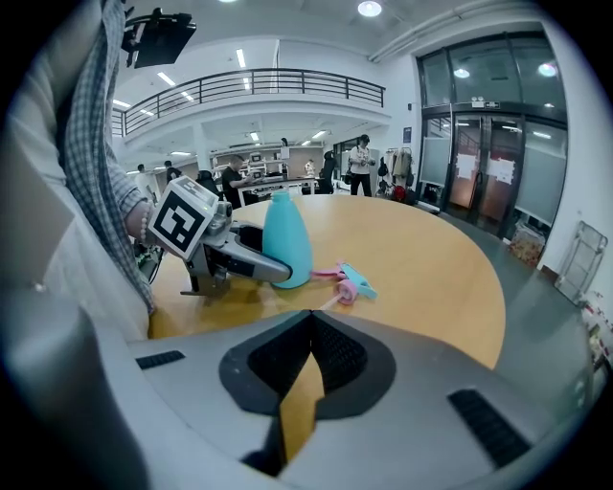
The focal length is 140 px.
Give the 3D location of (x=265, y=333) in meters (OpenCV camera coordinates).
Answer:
(-0.024, 0.051, 0.071)

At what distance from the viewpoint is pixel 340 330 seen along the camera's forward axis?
73 mm

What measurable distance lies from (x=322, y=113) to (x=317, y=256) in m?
4.28

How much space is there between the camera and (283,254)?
18.1 centimetres

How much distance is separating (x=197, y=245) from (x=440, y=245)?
0.48 m

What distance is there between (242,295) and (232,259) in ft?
0.25

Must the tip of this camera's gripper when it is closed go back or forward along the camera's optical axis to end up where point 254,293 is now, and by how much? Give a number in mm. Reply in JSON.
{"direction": "forward", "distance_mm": 96}

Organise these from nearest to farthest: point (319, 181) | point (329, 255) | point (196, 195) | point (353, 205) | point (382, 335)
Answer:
point (382, 335) → point (196, 195) → point (329, 255) → point (353, 205) → point (319, 181)

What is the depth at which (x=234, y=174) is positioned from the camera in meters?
2.03

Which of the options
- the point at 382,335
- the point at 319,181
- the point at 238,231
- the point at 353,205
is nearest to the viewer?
the point at 382,335

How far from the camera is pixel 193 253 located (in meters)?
0.14

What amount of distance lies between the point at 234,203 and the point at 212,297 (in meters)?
2.39

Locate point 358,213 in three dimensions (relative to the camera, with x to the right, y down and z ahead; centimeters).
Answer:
(18.3, -10.4, 51.9)

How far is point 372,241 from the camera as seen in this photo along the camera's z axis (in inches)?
13.05

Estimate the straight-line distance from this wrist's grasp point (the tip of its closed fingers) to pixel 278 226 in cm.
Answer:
10.3

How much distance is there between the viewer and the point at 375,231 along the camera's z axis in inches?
15.06

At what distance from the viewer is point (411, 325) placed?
141 mm

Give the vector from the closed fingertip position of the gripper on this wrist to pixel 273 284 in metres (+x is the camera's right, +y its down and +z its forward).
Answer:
(-0.050, 0.014, 0.111)

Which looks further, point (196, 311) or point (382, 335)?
point (196, 311)

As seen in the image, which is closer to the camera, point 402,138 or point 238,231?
point 238,231

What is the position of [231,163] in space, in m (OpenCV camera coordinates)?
(-1.288, -1.293, 2.034)

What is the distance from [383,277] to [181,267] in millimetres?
412

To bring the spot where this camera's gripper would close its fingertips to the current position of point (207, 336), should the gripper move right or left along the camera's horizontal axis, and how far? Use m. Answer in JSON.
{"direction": "left", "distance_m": 0.047}

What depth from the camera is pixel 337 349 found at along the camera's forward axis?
7.3 cm

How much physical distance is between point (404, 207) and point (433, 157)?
3845mm

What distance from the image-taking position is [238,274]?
162mm

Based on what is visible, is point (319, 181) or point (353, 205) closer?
point (353, 205)
